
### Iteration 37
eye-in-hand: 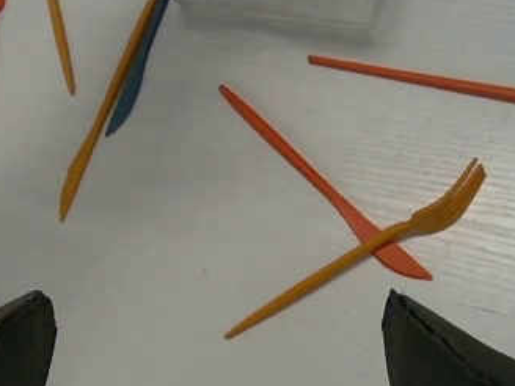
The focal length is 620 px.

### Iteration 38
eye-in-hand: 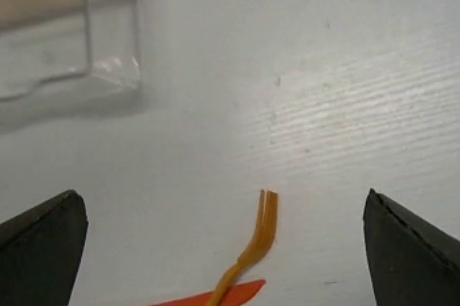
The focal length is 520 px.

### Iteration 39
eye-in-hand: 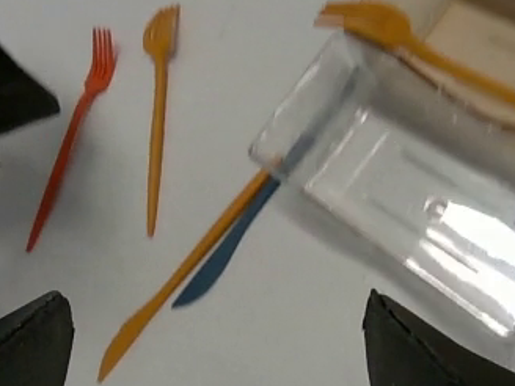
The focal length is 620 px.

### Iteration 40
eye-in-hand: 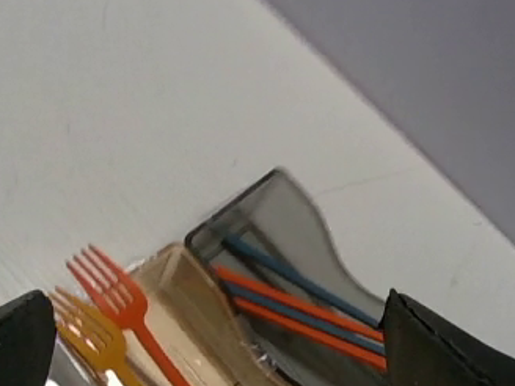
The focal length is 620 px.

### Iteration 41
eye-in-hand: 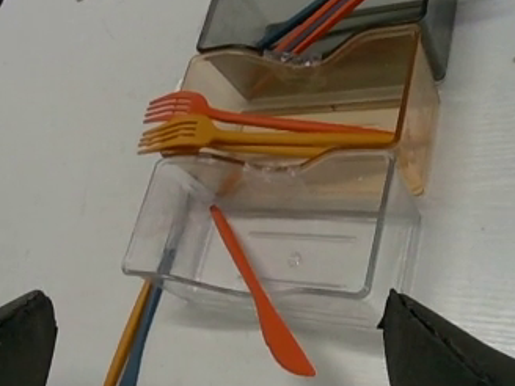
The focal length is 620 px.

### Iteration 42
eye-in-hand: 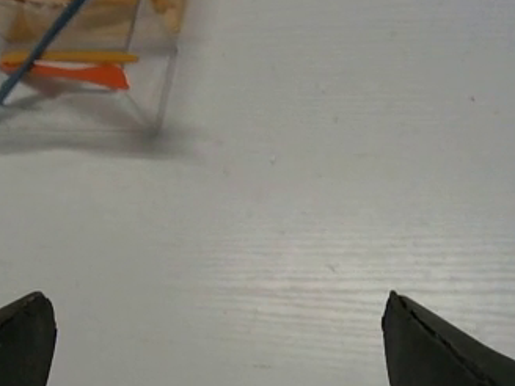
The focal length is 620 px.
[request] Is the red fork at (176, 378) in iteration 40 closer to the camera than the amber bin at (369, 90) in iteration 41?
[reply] yes
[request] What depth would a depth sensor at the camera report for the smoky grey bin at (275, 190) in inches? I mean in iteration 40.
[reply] 15.0 inches
